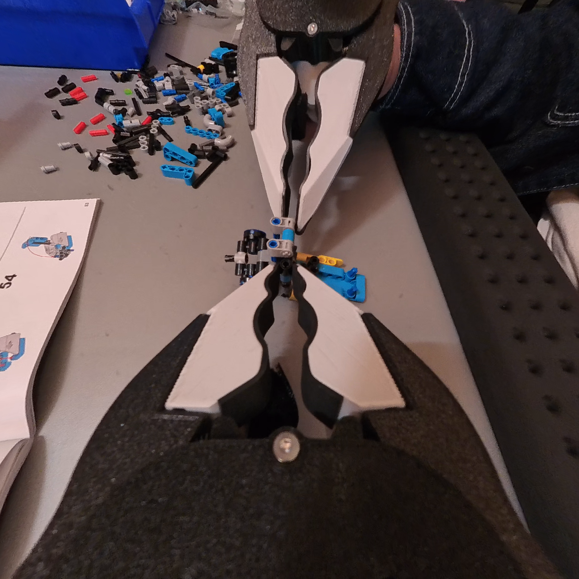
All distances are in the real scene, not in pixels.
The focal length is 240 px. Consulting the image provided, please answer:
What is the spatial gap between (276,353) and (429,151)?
25.4 cm

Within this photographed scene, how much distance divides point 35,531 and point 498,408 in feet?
0.867

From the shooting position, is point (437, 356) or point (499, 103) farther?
point (499, 103)

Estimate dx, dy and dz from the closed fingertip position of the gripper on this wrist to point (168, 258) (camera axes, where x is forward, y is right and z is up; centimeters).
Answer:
(4.3, -9.7, 1.0)

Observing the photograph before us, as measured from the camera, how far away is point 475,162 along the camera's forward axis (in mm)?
244

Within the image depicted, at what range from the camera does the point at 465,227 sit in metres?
0.205

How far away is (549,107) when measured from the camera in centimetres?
23.4

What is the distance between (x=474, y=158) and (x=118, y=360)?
1.182ft

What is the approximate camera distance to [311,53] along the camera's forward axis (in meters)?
0.151

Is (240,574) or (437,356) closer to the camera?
(240,574)

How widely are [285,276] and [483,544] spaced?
0.421 ft

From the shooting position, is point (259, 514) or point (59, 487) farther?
point (59, 487)

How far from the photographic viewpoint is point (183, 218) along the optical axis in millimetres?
214

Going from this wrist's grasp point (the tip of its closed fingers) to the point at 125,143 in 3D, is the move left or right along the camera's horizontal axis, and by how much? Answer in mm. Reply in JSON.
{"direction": "left", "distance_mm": 167}

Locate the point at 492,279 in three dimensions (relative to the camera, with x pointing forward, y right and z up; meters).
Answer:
(0.184, 0.154, 0.007)

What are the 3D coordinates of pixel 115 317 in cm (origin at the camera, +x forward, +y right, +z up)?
(17.1, -12.3, -2.0)

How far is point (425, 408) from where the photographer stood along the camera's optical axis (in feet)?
0.206

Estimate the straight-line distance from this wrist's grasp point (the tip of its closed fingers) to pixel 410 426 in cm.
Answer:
10.9

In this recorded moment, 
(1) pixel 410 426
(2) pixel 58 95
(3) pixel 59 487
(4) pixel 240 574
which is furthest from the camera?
(2) pixel 58 95

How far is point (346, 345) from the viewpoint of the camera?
0.266 feet

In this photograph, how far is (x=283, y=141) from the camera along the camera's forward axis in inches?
6.00

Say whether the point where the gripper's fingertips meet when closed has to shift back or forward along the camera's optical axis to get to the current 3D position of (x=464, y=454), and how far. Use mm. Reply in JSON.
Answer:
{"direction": "back", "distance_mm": 99}

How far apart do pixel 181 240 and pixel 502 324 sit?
0.249 metres

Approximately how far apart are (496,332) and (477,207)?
11.7 cm

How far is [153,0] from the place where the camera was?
0.315 metres

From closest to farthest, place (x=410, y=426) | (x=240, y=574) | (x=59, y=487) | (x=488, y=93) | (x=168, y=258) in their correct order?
(x=240, y=574) < (x=410, y=426) < (x=59, y=487) < (x=168, y=258) < (x=488, y=93)

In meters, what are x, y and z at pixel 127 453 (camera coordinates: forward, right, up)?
(0.054, -0.036, -0.036)
